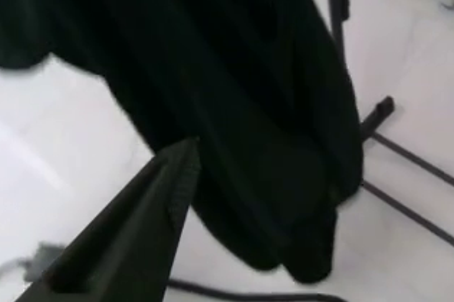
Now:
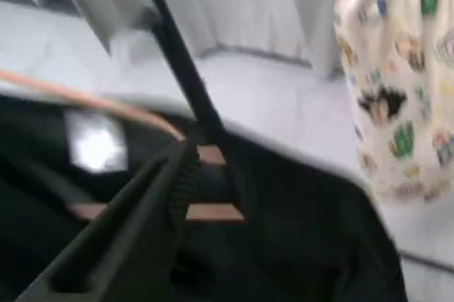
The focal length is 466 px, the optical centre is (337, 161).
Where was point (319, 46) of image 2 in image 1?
out of view
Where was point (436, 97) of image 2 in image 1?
out of view
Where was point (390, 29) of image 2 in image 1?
out of view
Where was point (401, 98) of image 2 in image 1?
out of view
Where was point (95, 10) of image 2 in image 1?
out of view
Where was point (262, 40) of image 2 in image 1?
out of view
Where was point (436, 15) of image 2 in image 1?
out of view
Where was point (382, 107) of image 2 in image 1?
out of view
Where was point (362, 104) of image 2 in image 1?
out of view
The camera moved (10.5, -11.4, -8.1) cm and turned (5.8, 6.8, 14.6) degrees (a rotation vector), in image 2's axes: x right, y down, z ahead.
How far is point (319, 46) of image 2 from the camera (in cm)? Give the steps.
Match in image 1: out of view, so can't triangulate
Depth ~ 166.0 cm
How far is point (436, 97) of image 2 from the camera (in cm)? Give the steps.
Match in image 1: out of view, so can't triangulate
Depth ~ 57.0 cm
